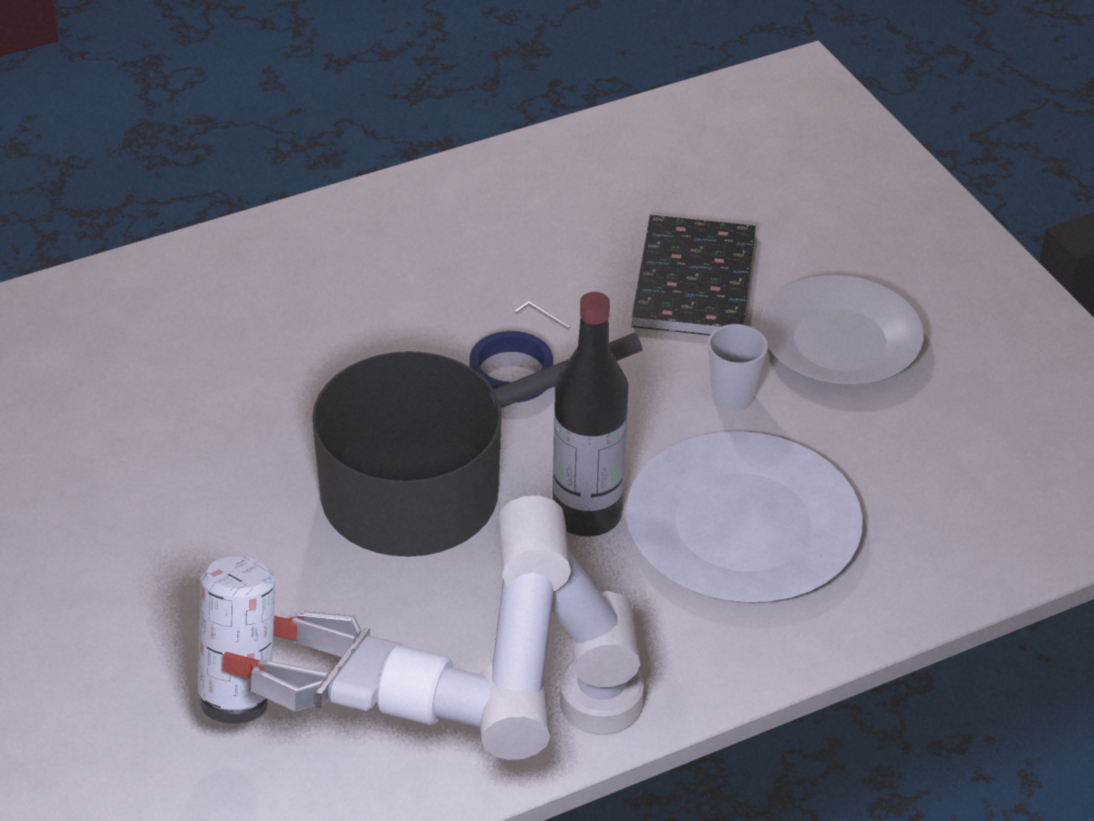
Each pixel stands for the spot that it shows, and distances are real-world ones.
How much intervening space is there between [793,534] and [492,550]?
32.3cm

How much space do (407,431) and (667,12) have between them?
188.0cm

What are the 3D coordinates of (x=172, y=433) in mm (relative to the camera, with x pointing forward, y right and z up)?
(2729, -416, -26)

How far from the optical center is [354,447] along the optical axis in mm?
2712

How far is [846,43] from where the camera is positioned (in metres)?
4.357

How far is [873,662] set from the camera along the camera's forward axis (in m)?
2.504

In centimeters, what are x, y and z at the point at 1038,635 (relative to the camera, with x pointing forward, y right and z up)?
(335.9, 67.4, -30.8)

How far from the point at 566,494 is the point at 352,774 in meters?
0.394

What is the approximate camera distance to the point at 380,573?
258.2 cm

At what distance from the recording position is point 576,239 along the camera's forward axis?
2982mm

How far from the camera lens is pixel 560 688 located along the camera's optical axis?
2.436 m

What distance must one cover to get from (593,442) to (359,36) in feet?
6.524

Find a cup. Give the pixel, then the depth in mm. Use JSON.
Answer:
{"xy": [735, 365], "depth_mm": 2707}

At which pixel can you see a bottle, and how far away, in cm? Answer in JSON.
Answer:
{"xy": [591, 427], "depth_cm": 251.2}

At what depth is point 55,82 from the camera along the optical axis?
13.903 feet

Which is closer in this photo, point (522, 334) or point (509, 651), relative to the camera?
point (509, 651)

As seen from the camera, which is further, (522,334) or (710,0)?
(710,0)

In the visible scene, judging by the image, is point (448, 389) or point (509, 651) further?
point (448, 389)

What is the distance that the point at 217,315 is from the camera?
2.873 m
